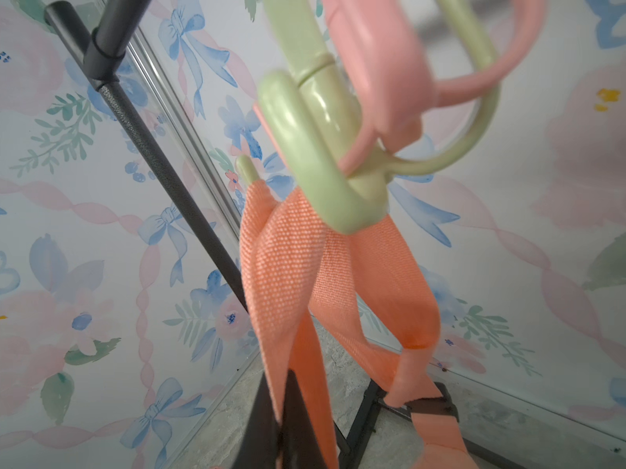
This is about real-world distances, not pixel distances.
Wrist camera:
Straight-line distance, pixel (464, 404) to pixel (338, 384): 21.6 cm.
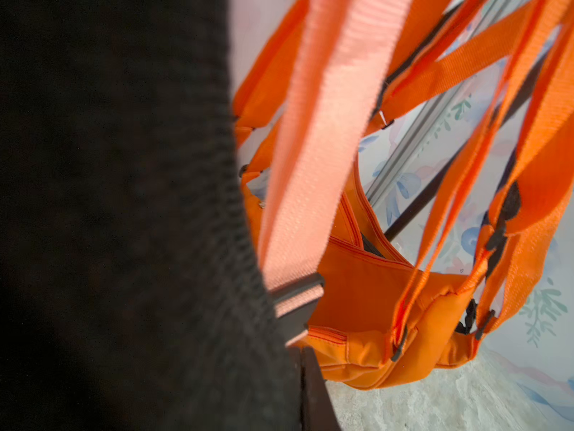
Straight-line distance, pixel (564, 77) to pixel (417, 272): 11.0 cm.
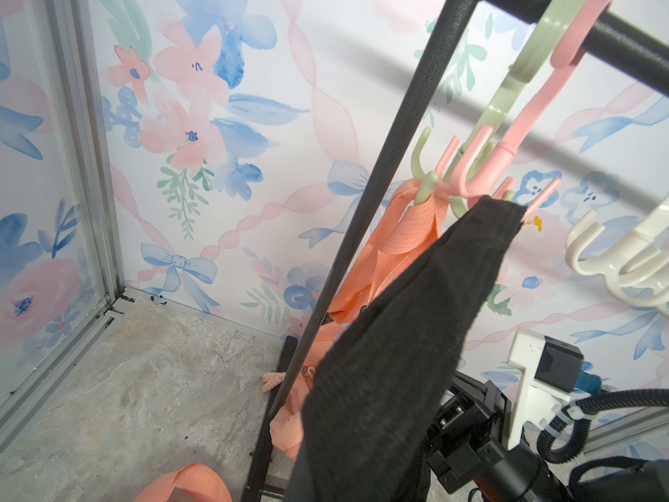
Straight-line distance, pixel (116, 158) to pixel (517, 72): 49.9 cm.
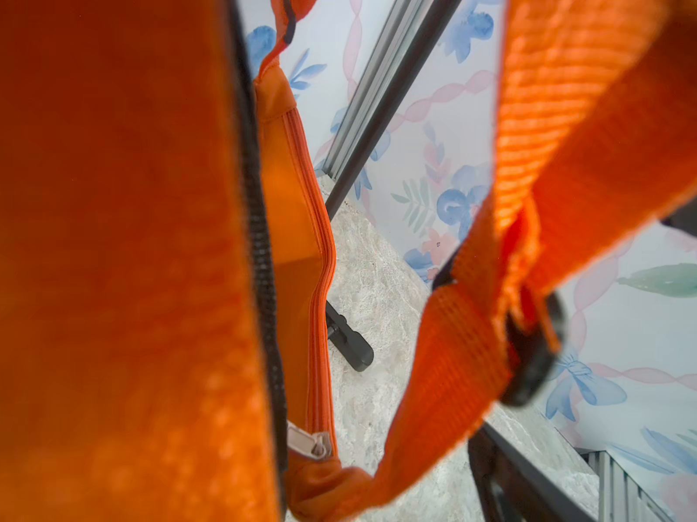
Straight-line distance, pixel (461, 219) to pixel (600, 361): 30.9 cm.
